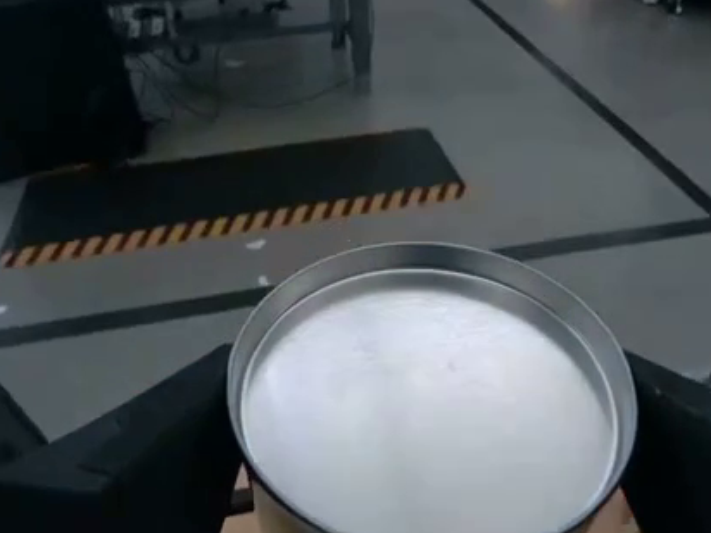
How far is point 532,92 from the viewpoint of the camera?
2425 millimetres

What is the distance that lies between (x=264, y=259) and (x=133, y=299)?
364 mm

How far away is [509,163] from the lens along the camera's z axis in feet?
6.501

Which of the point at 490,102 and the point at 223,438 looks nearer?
the point at 223,438

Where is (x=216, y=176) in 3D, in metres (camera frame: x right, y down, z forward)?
(-0.474, -0.306, 1.949)

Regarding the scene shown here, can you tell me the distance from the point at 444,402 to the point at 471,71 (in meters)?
2.722

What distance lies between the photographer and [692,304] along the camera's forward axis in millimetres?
1413

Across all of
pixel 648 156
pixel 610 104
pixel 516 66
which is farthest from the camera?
pixel 516 66

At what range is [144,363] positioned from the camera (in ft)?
4.410

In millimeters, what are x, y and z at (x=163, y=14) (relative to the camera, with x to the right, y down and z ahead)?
(-821, -1077, 2449)

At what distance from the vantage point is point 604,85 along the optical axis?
245.3 cm

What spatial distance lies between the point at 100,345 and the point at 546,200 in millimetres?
1370

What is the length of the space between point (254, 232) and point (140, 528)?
5.527ft

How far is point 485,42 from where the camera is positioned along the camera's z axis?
2871mm

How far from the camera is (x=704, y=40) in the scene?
112.11 inches

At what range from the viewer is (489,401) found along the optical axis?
92 mm

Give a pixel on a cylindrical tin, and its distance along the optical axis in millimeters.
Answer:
(428, 409), 91 millimeters

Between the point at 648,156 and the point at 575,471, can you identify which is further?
the point at 648,156
